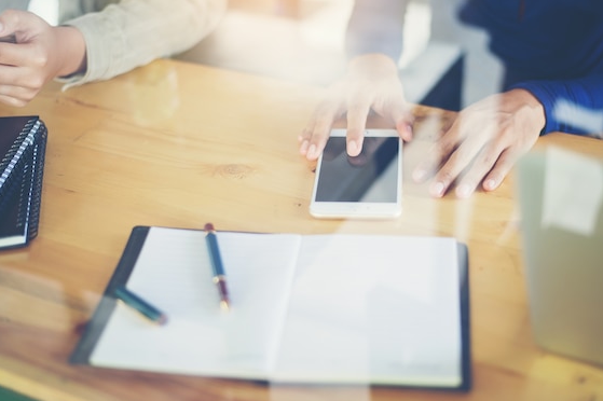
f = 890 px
how big is the black notebook cover at (131, 262) lengthwise
The overall length of the black notebook cover at (131, 262) works out to 28.4cm.
Compute the real length of the open notebook at (290, 310).
Judging from the image, the open notebook at (290, 310) is about 27.7cm long.
